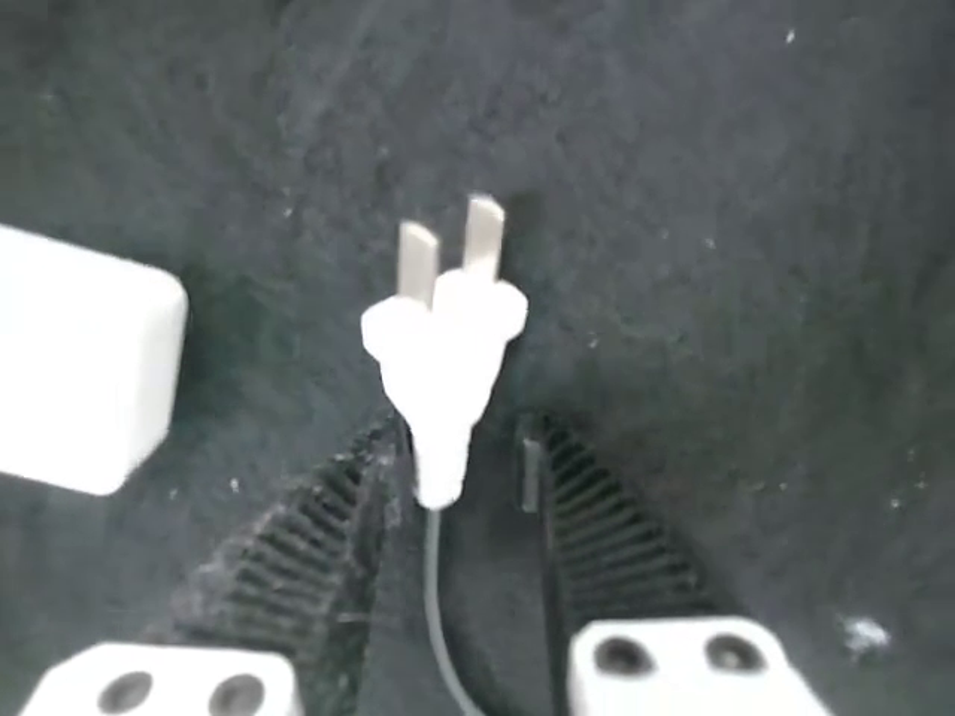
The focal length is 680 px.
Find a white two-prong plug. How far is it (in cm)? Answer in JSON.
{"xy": [443, 336], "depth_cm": 10.5}
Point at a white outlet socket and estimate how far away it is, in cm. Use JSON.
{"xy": [82, 381], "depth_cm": 9.5}
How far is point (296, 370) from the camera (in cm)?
11.5
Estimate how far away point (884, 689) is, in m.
0.144
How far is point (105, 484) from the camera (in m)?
0.102
